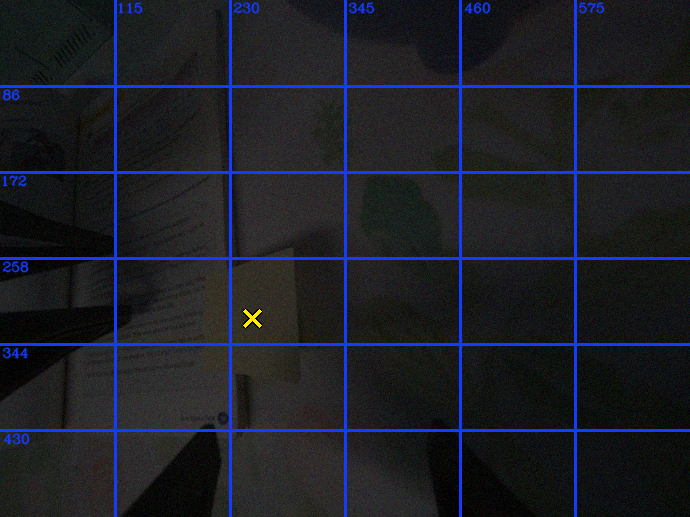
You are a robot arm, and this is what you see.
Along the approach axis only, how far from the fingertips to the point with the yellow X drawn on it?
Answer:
Roughly 51 mm.
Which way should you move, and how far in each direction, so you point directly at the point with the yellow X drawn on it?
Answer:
29 mm left, 5 mm up.
